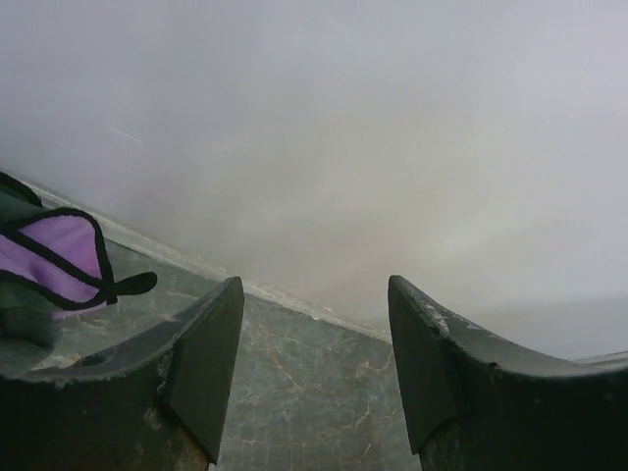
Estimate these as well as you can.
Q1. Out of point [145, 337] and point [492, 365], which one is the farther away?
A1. Point [145, 337].

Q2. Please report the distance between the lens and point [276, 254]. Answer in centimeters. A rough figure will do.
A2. ~41 centimetres.

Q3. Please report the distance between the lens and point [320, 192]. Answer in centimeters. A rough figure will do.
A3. ~33 centimetres.

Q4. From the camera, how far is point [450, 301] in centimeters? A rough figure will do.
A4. ~49 centimetres.

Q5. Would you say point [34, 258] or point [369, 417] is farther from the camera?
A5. Point [369, 417].

